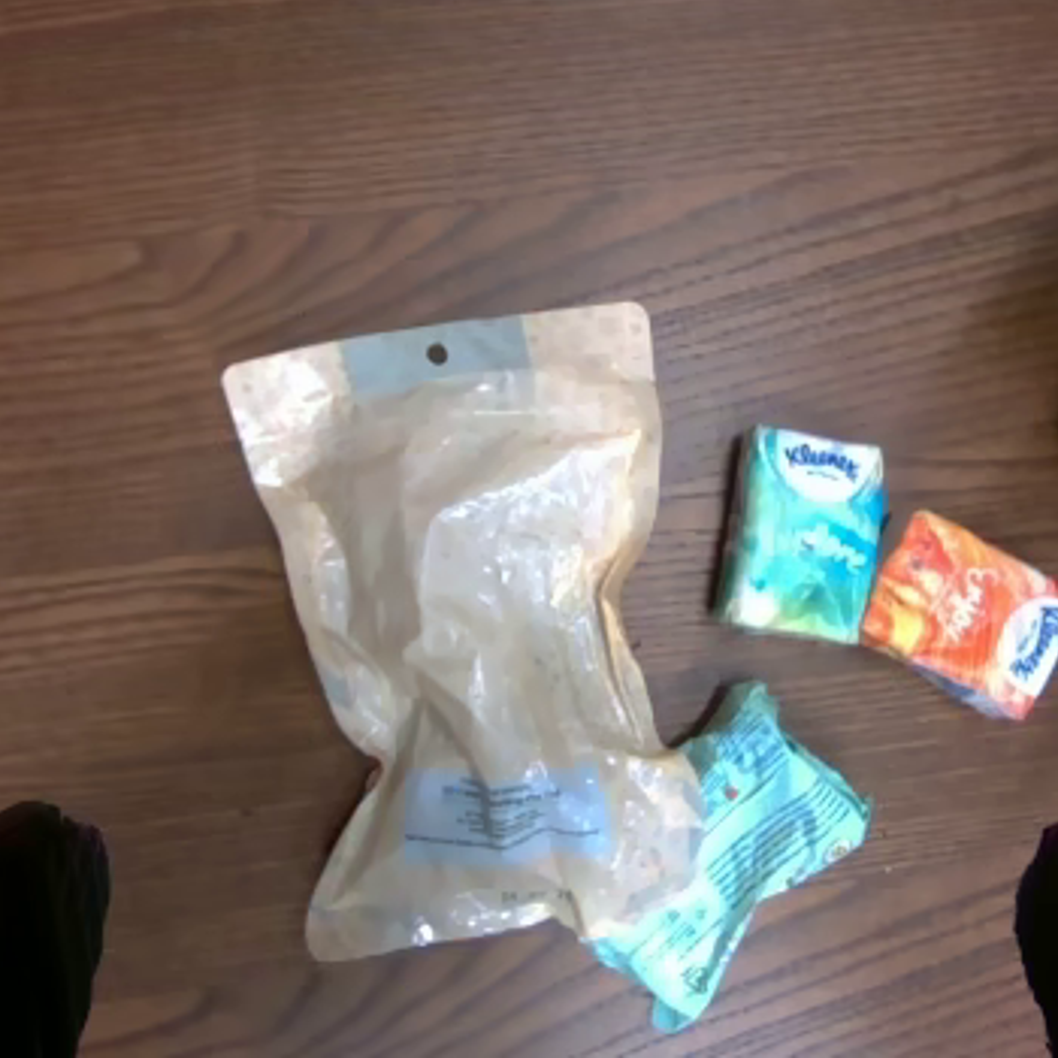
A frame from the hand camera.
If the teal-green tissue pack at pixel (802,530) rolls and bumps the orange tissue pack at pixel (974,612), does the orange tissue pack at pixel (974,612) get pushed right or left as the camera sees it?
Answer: right
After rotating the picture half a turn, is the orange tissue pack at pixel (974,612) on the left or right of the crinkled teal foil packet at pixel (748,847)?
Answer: left
